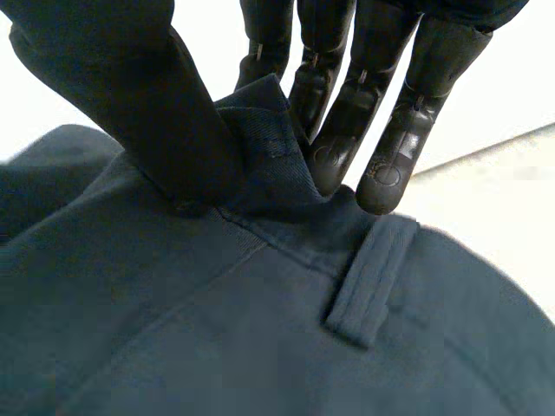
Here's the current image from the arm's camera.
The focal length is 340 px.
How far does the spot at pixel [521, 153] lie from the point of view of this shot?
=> Depth: 73.7 cm.
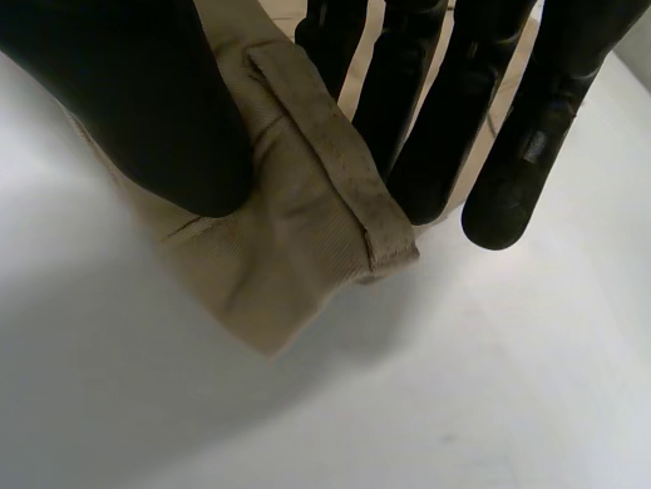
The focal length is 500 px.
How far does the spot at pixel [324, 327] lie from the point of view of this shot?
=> Depth: 15.0 cm.
